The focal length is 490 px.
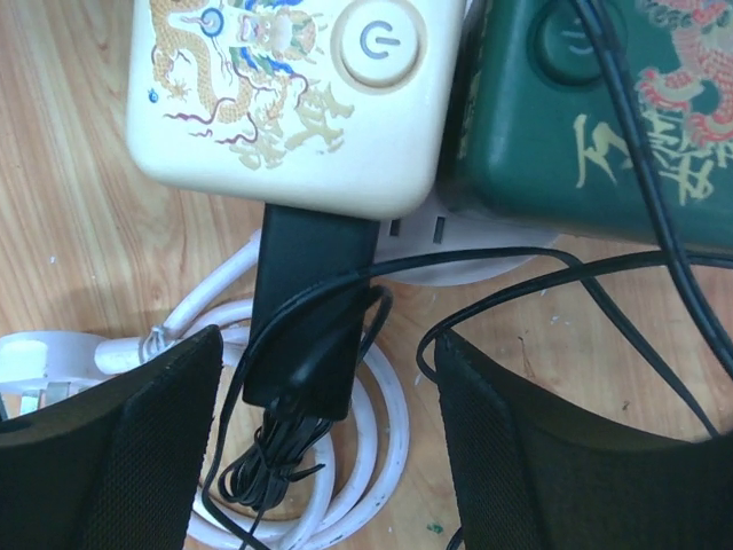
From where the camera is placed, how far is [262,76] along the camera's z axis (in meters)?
0.08

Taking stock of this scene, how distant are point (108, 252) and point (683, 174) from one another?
0.573 feet

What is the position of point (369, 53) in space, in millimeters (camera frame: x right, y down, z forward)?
(0, -35, 78)

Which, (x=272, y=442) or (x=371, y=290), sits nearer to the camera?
(x=371, y=290)

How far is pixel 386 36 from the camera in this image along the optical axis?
3.07 inches

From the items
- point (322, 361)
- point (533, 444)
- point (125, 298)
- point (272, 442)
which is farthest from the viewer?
point (125, 298)

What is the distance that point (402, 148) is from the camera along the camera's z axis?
0.08 metres

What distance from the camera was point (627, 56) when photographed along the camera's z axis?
7.7 cm

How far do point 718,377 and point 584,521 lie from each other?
15.2 centimetres

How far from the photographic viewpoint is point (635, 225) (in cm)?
8.2

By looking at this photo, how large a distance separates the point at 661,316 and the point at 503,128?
127mm

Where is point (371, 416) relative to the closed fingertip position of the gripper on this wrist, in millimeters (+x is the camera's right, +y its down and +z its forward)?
(14, 32, 28)

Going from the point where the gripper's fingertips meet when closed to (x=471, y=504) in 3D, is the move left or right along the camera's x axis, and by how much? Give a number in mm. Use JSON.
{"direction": "right", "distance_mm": 34}

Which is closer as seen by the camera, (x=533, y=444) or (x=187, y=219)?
(x=533, y=444)

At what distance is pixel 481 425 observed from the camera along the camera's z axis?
0.313 feet

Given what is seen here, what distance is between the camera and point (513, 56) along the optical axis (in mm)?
79

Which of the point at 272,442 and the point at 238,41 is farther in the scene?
the point at 272,442

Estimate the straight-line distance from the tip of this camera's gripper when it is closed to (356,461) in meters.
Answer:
0.06

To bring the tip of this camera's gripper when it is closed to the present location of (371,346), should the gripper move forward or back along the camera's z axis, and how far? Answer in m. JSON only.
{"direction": "forward", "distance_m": 0.024}

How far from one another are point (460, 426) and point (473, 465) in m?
0.01

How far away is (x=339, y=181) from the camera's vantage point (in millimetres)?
84

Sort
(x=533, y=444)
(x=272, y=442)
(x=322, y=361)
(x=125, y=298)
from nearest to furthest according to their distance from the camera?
1. (x=533, y=444)
2. (x=322, y=361)
3. (x=272, y=442)
4. (x=125, y=298)

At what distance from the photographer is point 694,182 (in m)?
0.08

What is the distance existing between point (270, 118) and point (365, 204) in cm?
2.2

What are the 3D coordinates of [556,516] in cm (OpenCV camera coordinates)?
(2.4, 3.0, 6.3)

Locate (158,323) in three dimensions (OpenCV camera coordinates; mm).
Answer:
(-77, 18, 180)
